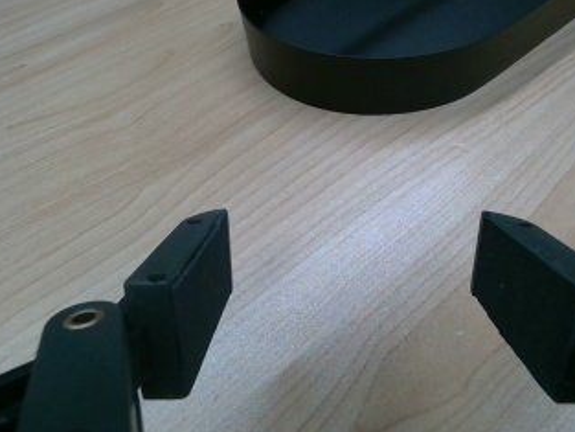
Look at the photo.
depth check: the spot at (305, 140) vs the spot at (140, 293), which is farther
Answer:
The spot at (305, 140), by depth.
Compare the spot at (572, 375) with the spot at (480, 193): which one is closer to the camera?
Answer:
The spot at (572, 375) is nearer the lens.
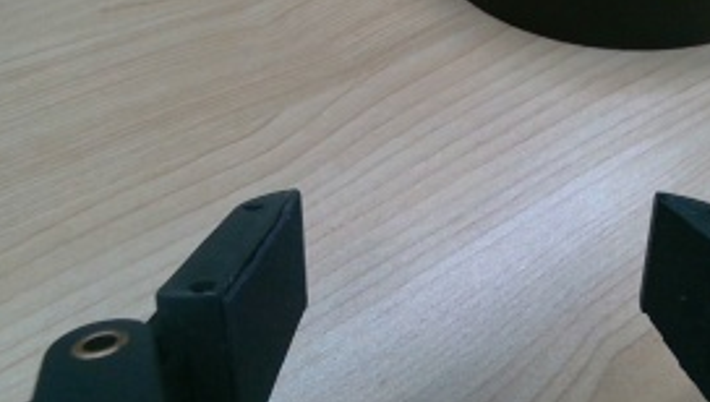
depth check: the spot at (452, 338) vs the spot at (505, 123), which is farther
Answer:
The spot at (505, 123), by depth.
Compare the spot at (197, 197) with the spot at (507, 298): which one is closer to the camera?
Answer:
The spot at (507, 298) is nearer the lens.
